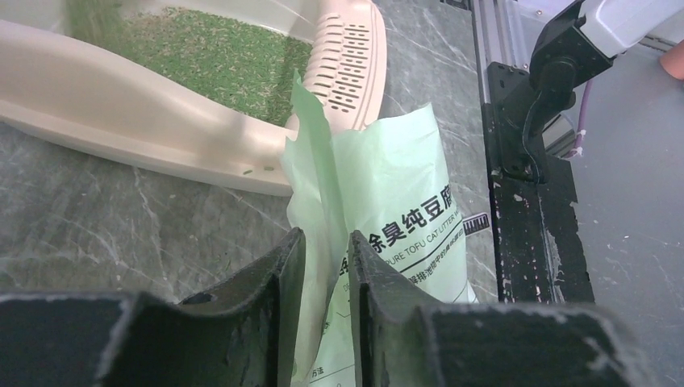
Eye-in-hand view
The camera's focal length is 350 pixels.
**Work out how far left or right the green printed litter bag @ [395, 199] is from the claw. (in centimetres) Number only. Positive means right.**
3.6

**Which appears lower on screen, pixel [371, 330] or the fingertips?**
pixel [371, 330]

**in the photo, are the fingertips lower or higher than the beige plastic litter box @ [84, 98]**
lower

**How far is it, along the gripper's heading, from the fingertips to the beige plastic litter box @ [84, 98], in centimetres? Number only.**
11.8

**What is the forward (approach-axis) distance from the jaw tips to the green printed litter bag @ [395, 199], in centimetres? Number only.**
4.0

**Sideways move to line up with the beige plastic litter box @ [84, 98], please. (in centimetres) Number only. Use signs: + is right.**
-17.2

